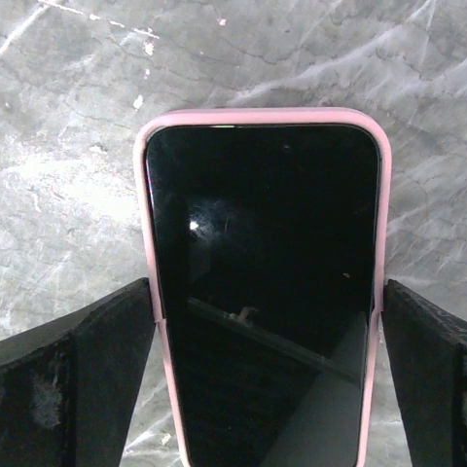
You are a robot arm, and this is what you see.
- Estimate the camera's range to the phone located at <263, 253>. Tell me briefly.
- The phone located at <263, 253> sits 13.9 cm from the camera.
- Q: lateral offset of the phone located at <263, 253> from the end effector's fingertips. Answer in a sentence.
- Seen from the wrist camera, the phone located at <263, 253> is offset from the fingertips by 0.1 cm to the left.
